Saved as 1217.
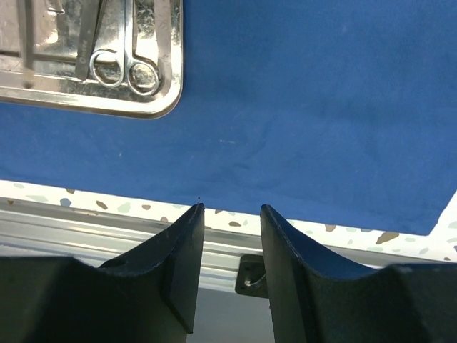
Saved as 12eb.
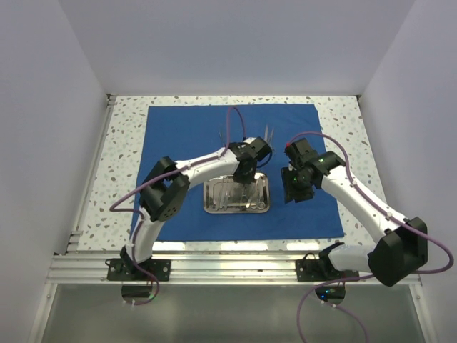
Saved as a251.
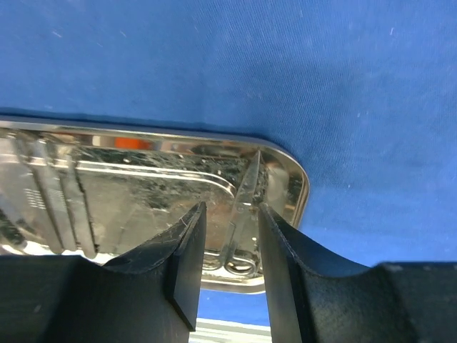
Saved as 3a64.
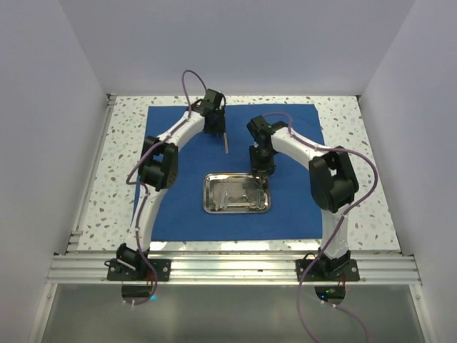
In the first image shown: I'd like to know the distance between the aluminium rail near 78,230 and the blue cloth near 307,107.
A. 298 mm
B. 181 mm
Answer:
A
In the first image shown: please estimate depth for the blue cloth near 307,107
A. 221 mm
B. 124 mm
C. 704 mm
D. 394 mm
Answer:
A
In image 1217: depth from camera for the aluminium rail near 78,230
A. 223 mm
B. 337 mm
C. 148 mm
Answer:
B
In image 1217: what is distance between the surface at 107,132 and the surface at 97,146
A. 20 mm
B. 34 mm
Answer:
A
